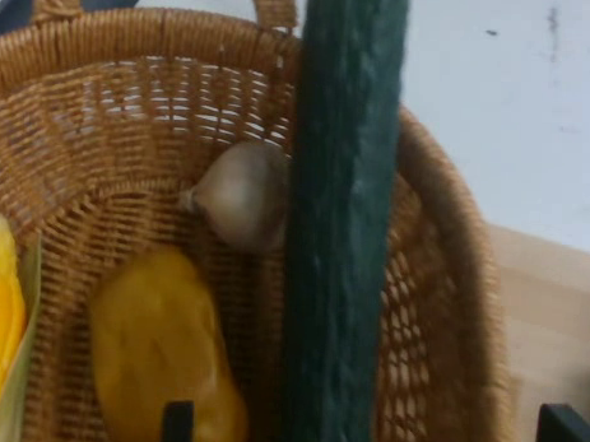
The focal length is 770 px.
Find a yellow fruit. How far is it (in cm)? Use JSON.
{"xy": [157, 343], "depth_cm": 29.9}
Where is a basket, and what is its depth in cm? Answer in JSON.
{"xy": [73, 125], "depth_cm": 35.9}
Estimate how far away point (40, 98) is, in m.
0.346
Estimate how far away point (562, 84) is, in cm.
42.1
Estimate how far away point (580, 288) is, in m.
0.363
